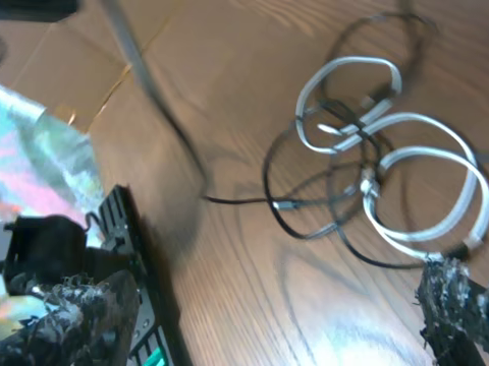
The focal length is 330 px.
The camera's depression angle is 42°.
